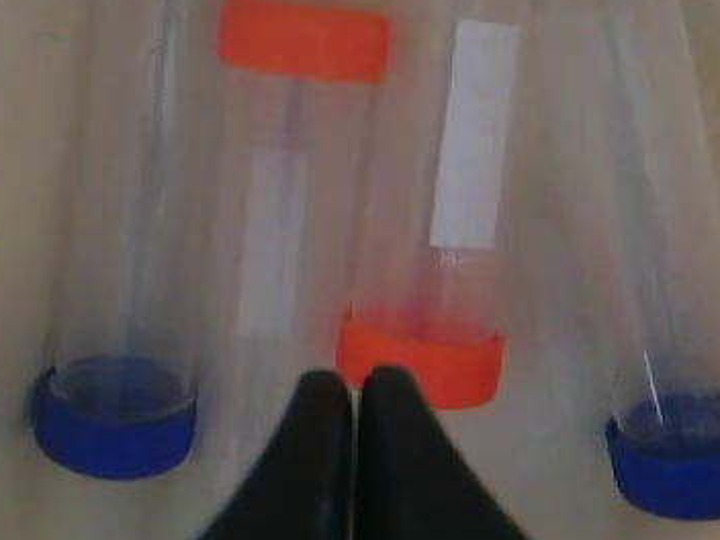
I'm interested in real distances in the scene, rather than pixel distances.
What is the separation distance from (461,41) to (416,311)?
58 millimetres

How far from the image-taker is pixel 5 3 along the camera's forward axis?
16.9cm

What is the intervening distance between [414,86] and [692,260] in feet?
0.232

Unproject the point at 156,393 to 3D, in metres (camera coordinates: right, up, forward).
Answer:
(-0.045, -0.027, 0.226)

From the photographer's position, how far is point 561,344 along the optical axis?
0.226 metres

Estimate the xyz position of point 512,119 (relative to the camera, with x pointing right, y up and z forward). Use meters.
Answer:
(0.033, 0.032, 0.214)

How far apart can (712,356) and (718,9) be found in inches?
2.93

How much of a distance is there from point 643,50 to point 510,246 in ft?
0.166

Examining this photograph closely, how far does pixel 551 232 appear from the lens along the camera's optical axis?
0.723ft

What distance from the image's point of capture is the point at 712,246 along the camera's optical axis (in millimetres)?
217

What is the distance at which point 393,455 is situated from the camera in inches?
3.80

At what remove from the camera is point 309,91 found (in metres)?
0.218

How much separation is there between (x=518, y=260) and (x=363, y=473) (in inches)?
5.12

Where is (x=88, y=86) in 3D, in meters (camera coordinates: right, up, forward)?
(-0.057, 0.039, 0.211)

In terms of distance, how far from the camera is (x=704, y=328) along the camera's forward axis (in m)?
0.221

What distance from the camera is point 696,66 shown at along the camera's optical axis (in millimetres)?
209

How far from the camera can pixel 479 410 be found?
232 millimetres

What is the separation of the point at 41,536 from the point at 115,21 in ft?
0.364
